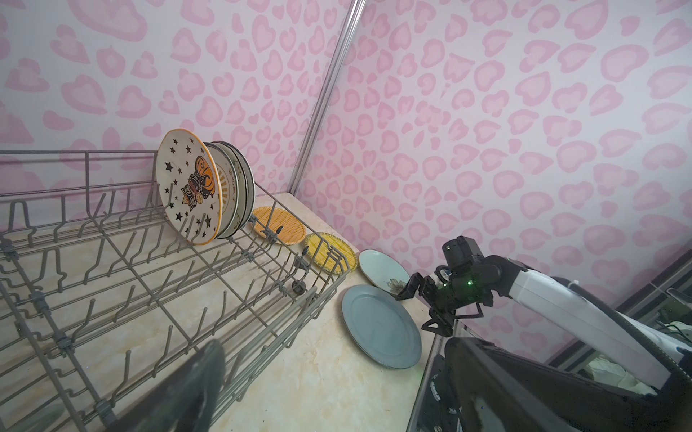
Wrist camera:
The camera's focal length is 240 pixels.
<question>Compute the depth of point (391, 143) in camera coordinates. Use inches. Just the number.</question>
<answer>32.5</answer>
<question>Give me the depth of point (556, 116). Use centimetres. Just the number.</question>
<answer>60.6</answer>
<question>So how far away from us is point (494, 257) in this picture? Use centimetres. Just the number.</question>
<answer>45.0</answer>
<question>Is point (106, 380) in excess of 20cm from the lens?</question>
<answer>yes</answer>
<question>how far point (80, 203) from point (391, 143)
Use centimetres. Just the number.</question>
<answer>81.7</answer>
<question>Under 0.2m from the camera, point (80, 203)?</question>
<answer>no</answer>
